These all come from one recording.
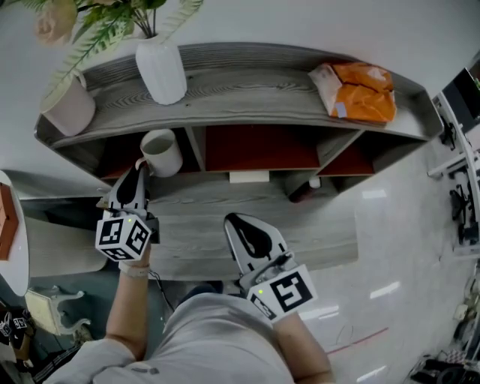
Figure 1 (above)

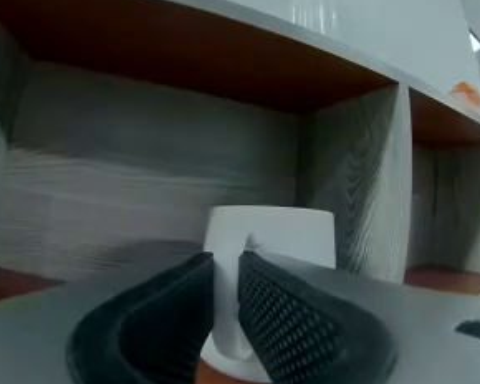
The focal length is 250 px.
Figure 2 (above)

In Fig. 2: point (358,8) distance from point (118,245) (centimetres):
47.3
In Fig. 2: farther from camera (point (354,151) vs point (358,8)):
point (358,8)
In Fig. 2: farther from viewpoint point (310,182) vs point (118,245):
point (310,182)
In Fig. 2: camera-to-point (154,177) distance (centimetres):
22.7
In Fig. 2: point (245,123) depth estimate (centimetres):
25.8
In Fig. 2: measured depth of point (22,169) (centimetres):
18.0
